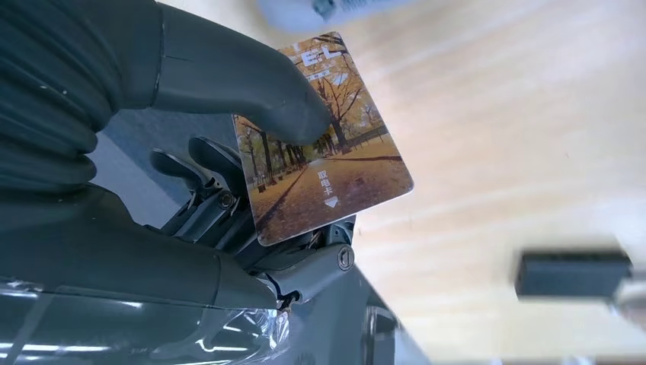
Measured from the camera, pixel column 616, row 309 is 0.287 metres away.
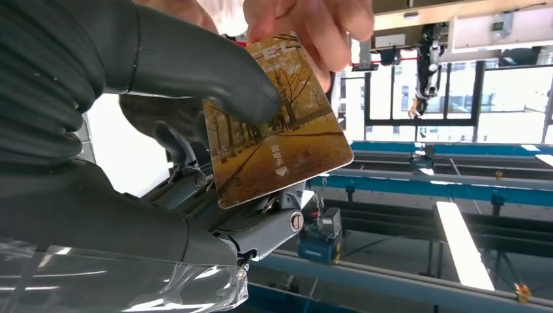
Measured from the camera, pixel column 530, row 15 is 2.180 metres away.
